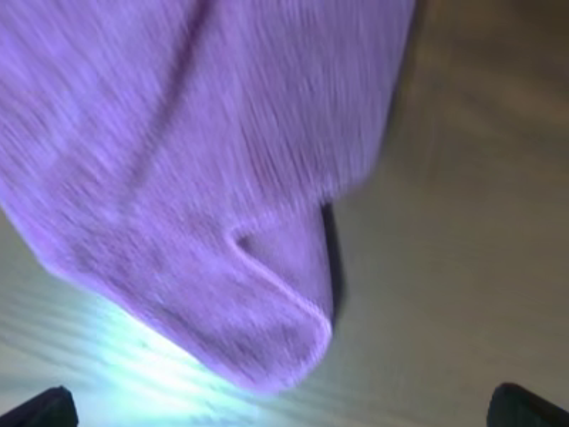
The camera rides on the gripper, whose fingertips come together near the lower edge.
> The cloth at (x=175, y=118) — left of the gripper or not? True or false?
True.
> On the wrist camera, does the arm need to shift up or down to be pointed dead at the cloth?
up
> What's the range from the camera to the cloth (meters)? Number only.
0.217
